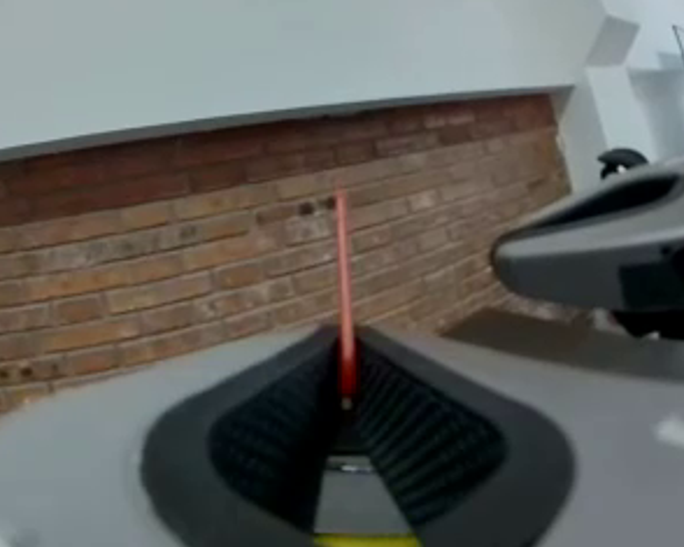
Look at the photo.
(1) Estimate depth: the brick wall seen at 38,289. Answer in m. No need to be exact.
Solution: Around 0.63 meters.
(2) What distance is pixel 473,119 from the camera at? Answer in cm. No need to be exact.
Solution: Roughly 102 centimeters from the viewpoint.
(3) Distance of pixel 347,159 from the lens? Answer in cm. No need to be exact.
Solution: The depth is 86 centimeters.
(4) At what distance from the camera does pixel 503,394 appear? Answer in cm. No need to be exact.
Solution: The depth is 8 centimeters.
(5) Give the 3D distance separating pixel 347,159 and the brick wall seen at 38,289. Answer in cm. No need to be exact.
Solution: About 79 centimeters.
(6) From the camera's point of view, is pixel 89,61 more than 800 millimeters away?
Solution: no
